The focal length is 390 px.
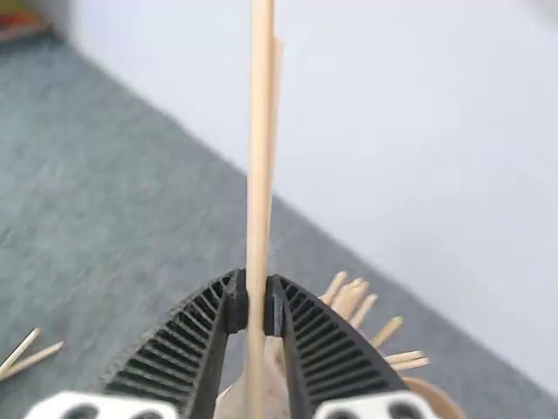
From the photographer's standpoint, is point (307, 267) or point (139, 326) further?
point (307, 267)

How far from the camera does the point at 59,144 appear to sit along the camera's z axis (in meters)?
0.498

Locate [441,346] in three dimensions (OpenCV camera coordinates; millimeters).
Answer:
(204, 173, 492)

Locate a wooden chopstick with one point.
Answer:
(259,131)

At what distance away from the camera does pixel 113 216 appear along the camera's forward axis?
457 millimetres

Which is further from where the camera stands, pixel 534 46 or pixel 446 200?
pixel 446 200

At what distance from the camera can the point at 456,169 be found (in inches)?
16.54

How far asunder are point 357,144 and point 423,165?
0.077 m

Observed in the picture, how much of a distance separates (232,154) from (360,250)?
224 mm

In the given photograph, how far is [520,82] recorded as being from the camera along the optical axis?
1.180 ft

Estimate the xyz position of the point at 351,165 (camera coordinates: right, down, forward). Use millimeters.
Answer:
(91, -49, 477)

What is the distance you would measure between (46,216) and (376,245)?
391 mm

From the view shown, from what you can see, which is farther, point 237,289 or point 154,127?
point 154,127

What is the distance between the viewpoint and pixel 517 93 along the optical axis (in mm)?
365

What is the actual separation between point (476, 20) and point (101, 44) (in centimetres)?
50.9

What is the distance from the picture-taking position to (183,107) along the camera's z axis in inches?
22.55

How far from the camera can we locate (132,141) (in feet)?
1.763

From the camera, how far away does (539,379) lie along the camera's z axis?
49.9cm
